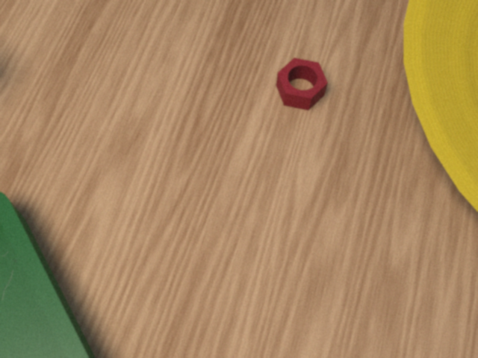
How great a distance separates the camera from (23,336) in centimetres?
21.7

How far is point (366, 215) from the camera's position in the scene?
0.242 m

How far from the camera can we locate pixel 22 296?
0.731ft

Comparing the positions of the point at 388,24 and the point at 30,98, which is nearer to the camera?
the point at 30,98

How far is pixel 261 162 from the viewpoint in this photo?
0.252 meters

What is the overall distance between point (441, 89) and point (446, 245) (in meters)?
0.065

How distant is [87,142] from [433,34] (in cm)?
15.7

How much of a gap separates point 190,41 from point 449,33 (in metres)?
0.117

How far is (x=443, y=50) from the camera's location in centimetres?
26.0

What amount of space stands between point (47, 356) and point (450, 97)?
18.8 centimetres

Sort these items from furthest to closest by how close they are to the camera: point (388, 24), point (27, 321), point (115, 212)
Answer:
point (388, 24), point (115, 212), point (27, 321)

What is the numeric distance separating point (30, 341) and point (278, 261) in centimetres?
9.6

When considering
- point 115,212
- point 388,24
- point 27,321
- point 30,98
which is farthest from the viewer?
point 388,24

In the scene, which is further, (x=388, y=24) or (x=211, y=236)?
(x=388, y=24)

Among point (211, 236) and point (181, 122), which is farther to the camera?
point (181, 122)

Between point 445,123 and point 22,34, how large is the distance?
19.4 centimetres

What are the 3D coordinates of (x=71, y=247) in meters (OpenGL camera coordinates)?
(-0.066, -0.027, -0.235)

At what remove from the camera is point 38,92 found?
265mm

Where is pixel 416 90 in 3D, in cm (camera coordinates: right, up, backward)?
(7.3, 3.6, -24.5)

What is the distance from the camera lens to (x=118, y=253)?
234 mm

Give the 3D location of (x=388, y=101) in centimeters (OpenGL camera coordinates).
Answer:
(6.6, 3.4, -26.6)

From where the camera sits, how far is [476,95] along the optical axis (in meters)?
0.256

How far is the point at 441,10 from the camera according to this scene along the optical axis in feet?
0.882
